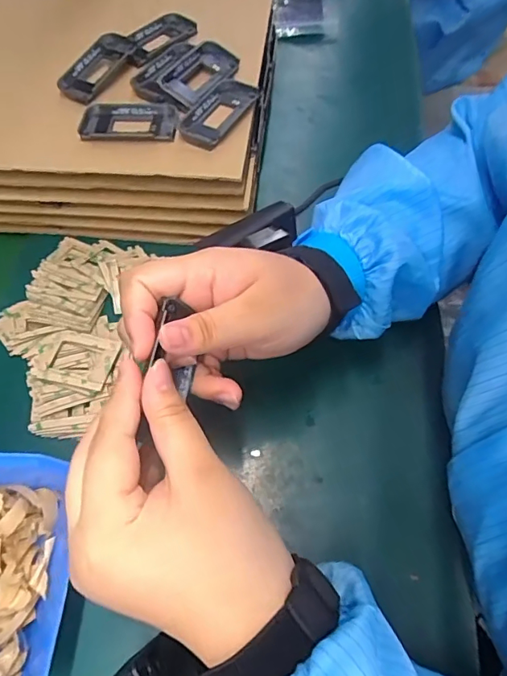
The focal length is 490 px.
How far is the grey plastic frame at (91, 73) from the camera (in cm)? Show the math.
Edges: (127, 37), (67, 98)
Real size ≈ 7.6 cm
Size in pixels = √((127 - 67)² + (98 - 37)²) = 86 px
Distance from the camera = focal length × real size / size in pixels = 490 × 7.6 / 86 = 43.3 cm
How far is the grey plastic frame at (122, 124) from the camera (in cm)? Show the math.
Edges: (80, 121), (178, 122)
Real size ≈ 8.0 cm
Size in pixels = √((178 - 80)² + (122 - 121)²) = 98 px
Distance from the camera = focal length × real size / size in pixels = 490 × 8.0 / 98 = 40.0 cm
